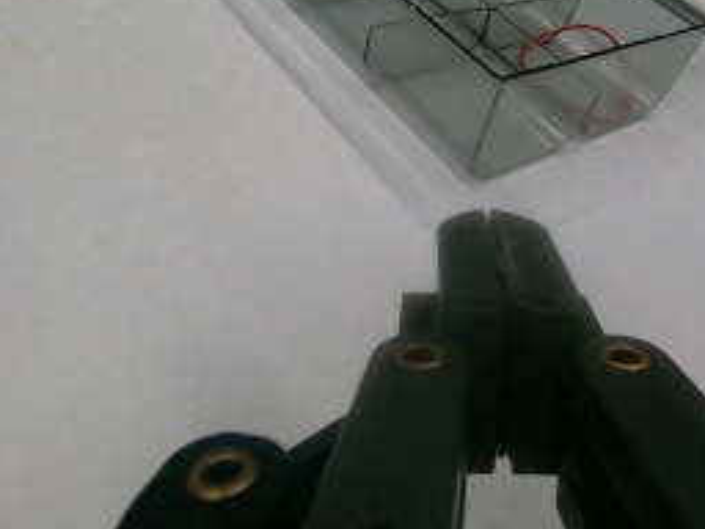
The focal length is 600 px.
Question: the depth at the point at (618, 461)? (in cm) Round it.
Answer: 6 centimetres

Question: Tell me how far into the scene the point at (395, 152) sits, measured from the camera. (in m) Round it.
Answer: 0.21 metres

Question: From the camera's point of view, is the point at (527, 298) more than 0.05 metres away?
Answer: yes

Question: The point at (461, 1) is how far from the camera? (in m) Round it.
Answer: 0.28 metres

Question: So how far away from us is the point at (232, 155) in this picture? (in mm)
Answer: 197 millimetres

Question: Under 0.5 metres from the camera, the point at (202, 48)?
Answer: yes

